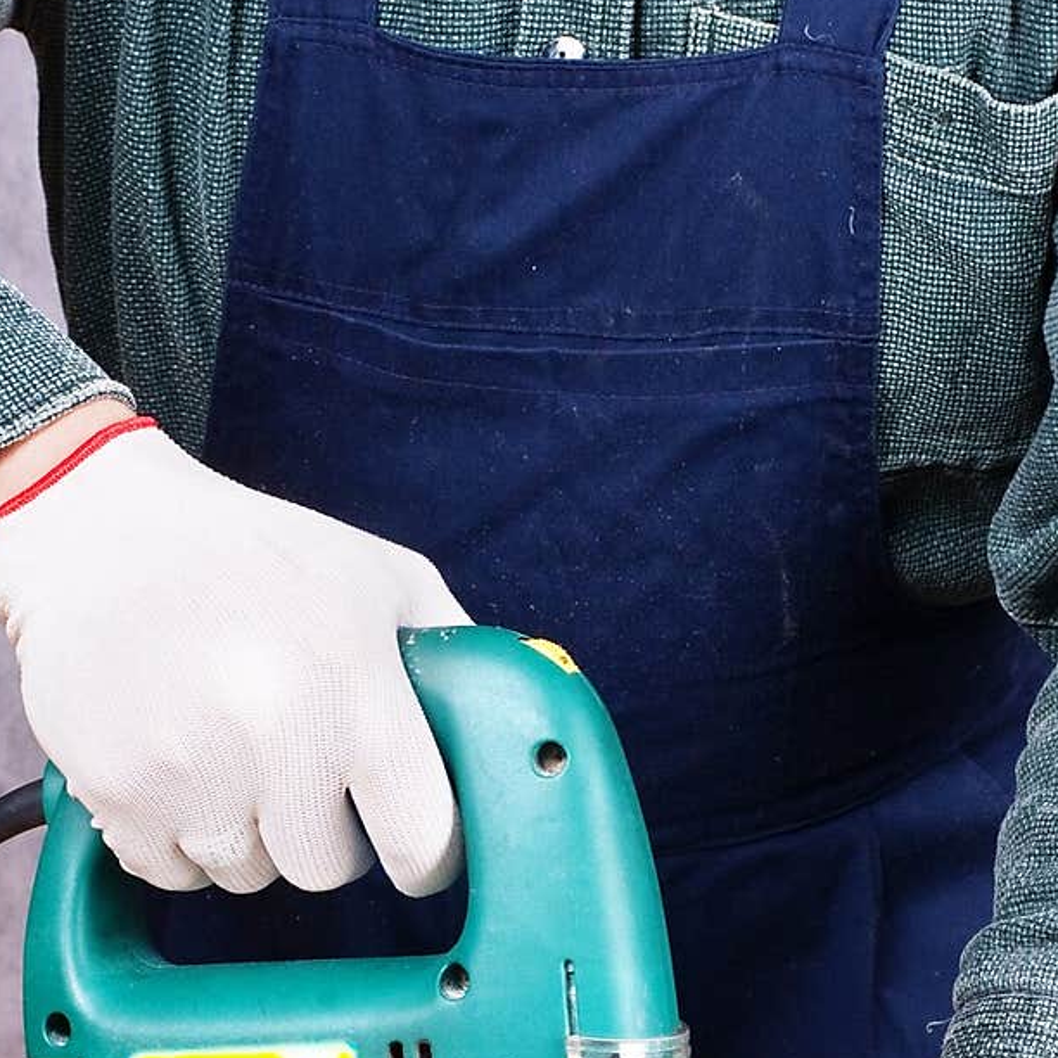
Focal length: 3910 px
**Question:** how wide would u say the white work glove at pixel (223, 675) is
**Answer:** A grasp on the white work glove at pixel (223, 675) requires a jaw opening of about 0.118 m.

